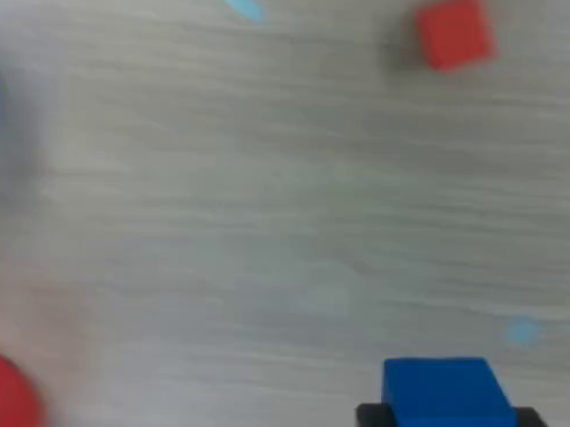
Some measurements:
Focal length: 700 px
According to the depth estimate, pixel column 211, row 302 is 36.5 centimetres from the camera.
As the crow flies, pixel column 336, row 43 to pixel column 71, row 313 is 19.4 centimetres.
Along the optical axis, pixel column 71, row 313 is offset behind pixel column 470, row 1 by 7.8 centimetres.
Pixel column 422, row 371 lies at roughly 16.3 centimetres from the camera.
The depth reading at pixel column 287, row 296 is 36.1 centimetres.
